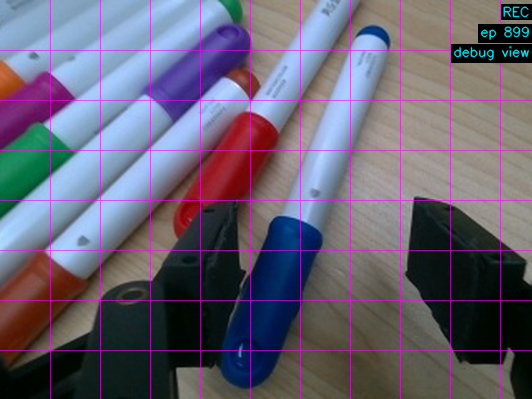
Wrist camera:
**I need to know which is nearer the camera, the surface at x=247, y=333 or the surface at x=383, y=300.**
The surface at x=247, y=333.

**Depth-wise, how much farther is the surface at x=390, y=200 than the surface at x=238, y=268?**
Approx. 3.4cm.

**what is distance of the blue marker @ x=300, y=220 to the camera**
Approx. 11.1cm.

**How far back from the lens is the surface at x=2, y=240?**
Approx. 11.2cm.

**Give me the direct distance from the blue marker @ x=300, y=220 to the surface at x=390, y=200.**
Approx. 3.7cm.

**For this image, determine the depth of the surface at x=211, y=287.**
Approx. 6.8cm.

